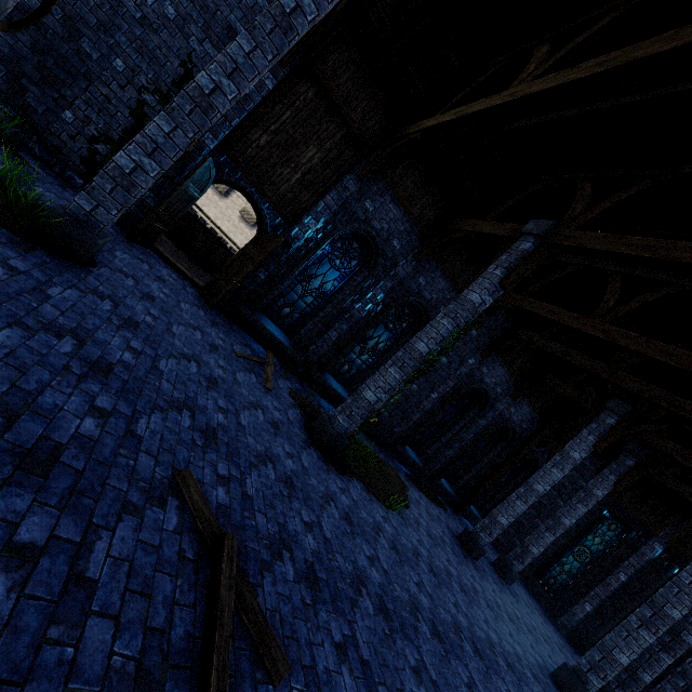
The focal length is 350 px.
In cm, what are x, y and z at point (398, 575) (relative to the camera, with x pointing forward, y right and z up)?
(592, 90, -393)

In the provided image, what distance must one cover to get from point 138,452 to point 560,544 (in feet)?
66.4

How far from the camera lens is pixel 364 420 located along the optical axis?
25.9ft

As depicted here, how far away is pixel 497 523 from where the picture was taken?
11.7 metres

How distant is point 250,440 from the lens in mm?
5320

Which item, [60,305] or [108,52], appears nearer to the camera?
[60,305]

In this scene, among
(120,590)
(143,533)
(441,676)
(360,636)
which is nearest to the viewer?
(120,590)

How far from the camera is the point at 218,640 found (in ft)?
7.80

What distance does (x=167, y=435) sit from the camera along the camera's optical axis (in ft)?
12.6

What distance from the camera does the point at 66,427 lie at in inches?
113

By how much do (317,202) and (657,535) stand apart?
63.2 ft

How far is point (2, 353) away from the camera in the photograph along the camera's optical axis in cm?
293

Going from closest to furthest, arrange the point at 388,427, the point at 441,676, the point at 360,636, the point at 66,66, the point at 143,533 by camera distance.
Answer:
the point at 143,533, the point at 360,636, the point at 441,676, the point at 66,66, the point at 388,427

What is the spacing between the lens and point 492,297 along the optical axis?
7.71m

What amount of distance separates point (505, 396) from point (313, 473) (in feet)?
36.9

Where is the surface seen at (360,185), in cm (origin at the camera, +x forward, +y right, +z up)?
(959, 40, 445)

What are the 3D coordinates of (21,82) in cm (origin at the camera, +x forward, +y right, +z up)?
(681, -639, 518)

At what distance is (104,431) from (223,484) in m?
1.39

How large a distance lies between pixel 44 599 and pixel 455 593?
8109mm

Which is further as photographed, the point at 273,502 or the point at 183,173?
the point at 183,173

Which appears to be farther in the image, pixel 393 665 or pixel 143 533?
pixel 393 665

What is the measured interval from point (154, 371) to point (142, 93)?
666 cm

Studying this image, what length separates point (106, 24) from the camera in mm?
6871
